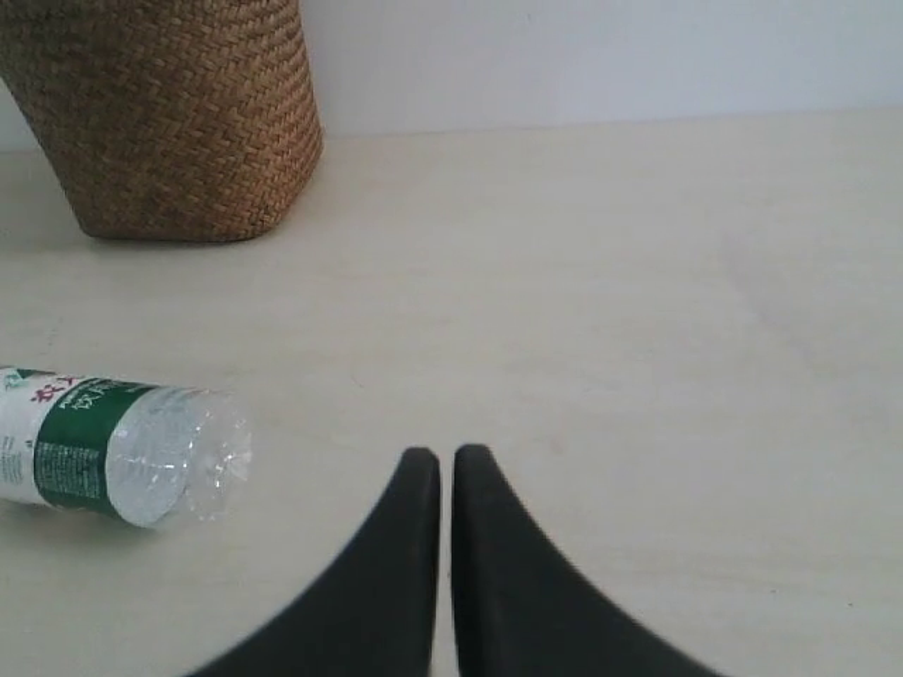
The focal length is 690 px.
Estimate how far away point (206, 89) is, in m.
0.455
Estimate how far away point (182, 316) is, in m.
0.462
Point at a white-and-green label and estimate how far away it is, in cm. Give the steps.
Location: (58, 419)
Edges: (60, 506), (77, 376)
Size in pixels = sqrt((77 - 60)^2 + (506 - 376)^2) = 131 px
Actual size: about 5.6 cm
Depth = focal length * actual size / size in pixels = 690 * 5.6 / 131 = 29.5 cm
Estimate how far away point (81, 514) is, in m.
0.335
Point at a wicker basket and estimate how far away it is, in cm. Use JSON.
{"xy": [171, 109], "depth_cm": 45.6}
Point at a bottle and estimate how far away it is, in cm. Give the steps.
Location: (143, 454)
Edges: (113, 516), (129, 382)
Size in pixels = sqrt((129 - 113)^2 + (516 - 382)^2) = 135 px
Actual size: about 5.8 cm
Depth = focal length * actual size / size in pixels = 690 * 5.8 / 135 = 29.6 cm
